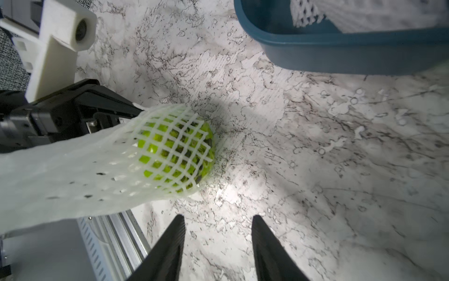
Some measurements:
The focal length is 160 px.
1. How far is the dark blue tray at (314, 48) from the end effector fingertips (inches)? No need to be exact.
About 5 in
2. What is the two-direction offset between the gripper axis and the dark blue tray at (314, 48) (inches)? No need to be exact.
Right 2 in, up 4 in
